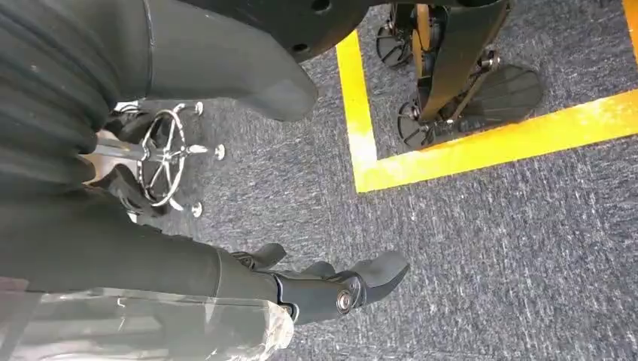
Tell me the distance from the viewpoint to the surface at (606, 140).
Maybe 475 mm.
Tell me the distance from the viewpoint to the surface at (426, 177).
Maybe 628 mm.
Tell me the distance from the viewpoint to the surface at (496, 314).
Maybe 540 mm.
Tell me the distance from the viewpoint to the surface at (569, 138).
Maybe 499 mm.
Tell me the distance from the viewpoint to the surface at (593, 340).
Maybe 467 mm.
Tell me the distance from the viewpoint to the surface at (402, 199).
Maybe 652 mm.
